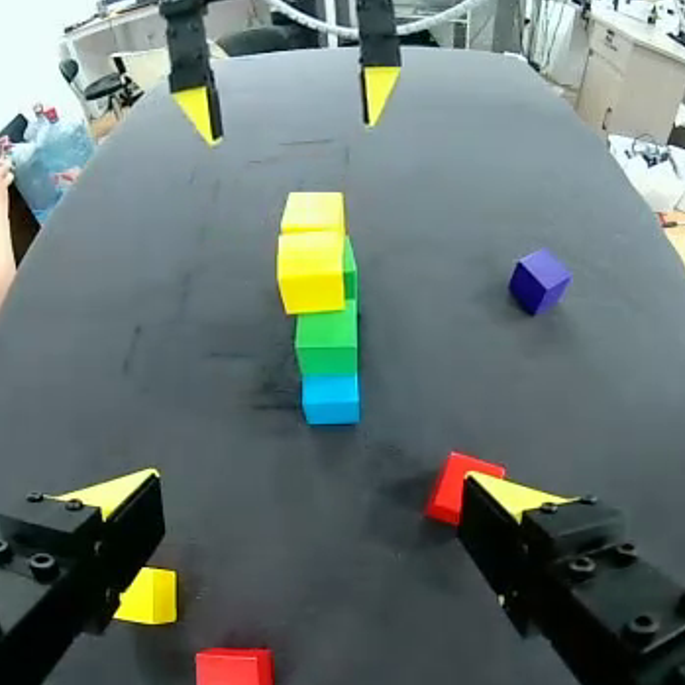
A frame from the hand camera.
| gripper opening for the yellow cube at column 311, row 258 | 30 mm |
